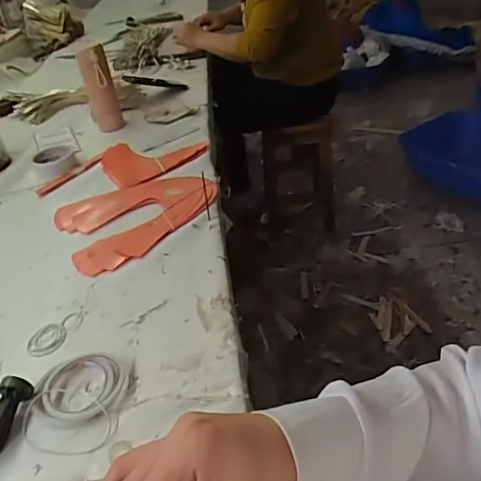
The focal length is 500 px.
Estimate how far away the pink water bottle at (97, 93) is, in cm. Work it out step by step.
Opposite edges: (88, 46), (111, 132)
Real span ≈ 20.6 cm
Apparent span = √((111 - 88)² + (132 - 46)²) = 89 px
Depth = focal length × real span / apparent span = 500 × 20.6 / 89 = 115.7 cm
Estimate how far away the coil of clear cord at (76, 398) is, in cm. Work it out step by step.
Opposite edges: (27, 402), (122, 402)
Real span ≈ 10.4 cm
Apparent span = 122 - 27 = 95 px
Depth = focal length × real span / apparent span = 500 × 10.4 / 95 = 54.7 cm
